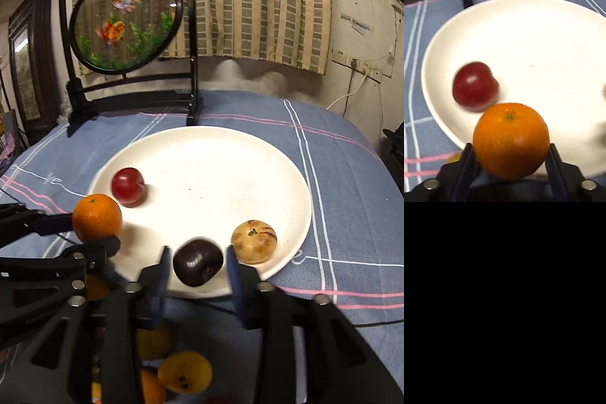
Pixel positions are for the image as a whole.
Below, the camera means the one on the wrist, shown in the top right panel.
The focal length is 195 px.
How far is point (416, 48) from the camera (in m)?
0.243
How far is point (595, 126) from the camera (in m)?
0.173
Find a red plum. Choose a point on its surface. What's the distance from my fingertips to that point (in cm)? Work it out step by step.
Where the fingertips would meet: at (509, 148), depth ≈ 13.1 cm
Red plum: at (475, 86), depth ≈ 15.6 cm
Ahead = object depth − fingertip depth = 15.6 − 13.1 = 2.5 cm
Right of the fingertips ≈ -2.8 cm
Down from the fingertips ≈ -4.4 cm
Straight-line distance = √(ahead² + right² + down²) = √(2.5² + (-2.8)² + (-4.4)²) = 5.8 cm
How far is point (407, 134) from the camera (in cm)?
17.1
